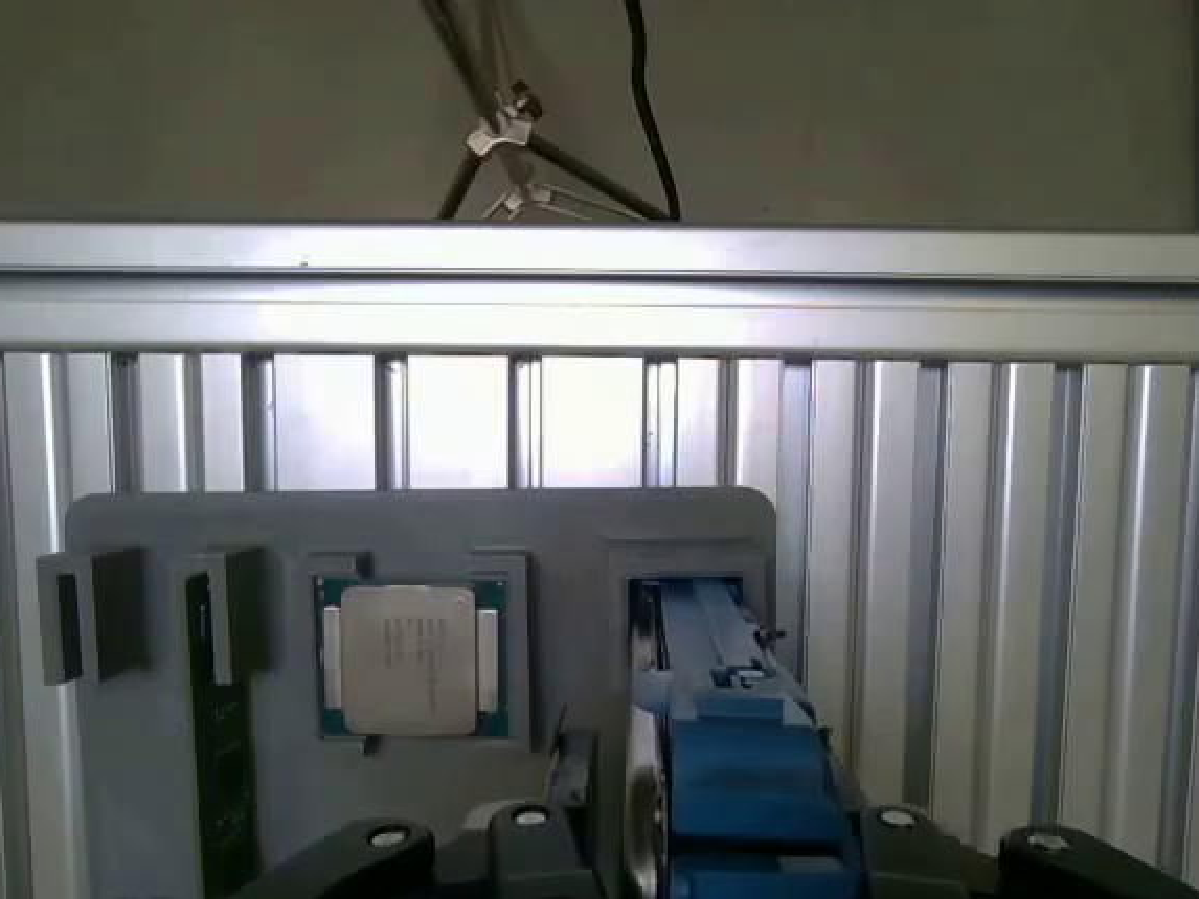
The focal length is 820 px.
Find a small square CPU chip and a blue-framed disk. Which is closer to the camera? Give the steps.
Small square CPU chip: pixel (406, 659), depth ≈ 22.5 cm
Blue-framed disk: pixel (741, 785), depth ≈ 10.0 cm
Depths: 10.0 < 22.5
Answer: blue-framed disk
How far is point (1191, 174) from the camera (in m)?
1.017
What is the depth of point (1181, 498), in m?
0.244
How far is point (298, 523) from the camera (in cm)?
23.6
